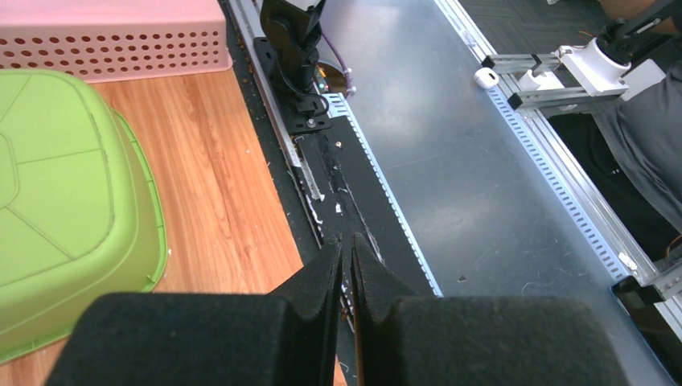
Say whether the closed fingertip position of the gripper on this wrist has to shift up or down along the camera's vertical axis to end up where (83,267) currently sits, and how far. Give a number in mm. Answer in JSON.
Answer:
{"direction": "down", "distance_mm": 30}

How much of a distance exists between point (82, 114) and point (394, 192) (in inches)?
14.14

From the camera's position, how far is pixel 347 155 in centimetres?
48.7

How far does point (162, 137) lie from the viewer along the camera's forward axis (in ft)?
1.34

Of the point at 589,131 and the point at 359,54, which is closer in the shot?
the point at 359,54

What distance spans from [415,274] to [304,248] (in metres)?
0.15

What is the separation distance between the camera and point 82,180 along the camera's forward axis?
0.843 feet

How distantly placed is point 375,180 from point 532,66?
511mm

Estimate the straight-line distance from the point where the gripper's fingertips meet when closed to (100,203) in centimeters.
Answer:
21.0

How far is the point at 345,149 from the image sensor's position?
48.9 centimetres

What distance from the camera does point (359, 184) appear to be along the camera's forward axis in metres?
0.47

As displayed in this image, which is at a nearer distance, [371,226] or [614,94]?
[371,226]

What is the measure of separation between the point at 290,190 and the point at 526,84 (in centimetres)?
56.9

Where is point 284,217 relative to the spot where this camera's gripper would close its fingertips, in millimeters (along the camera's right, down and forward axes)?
(-74, 6, 262)

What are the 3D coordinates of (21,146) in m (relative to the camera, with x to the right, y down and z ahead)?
(-0.244, -0.037, 0.257)

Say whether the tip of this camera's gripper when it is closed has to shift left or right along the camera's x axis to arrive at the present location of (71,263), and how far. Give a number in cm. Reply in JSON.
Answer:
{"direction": "left", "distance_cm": 18.5}

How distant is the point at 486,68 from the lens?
0.68 m

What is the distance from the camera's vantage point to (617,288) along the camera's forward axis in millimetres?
563

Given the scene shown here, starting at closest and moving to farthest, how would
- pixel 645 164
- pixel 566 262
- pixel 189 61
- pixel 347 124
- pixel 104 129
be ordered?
pixel 104 129 → pixel 189 61 → pixel 347 124 → pixel 566 262 → pixel 645 164

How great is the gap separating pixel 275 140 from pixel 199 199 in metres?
0.13

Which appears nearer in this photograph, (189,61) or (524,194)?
(189,61)

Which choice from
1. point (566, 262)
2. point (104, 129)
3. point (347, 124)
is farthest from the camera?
point (566, 262)

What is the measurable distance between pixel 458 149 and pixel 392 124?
120 mm

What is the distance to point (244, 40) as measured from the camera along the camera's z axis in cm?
48.4

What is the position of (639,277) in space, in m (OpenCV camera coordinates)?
(0.508, 0.140, 0.595)

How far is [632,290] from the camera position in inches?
22.17

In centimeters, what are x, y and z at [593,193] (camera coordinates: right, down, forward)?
(46.8, -0.6, 65.4)
